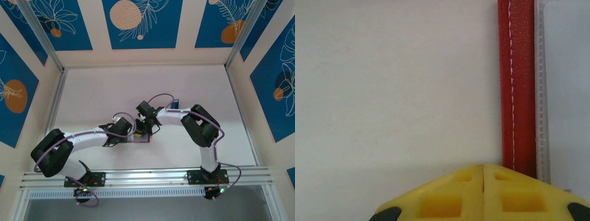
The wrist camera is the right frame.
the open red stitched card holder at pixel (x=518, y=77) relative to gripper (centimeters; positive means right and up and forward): (+1.0, +3.5, +0.7)
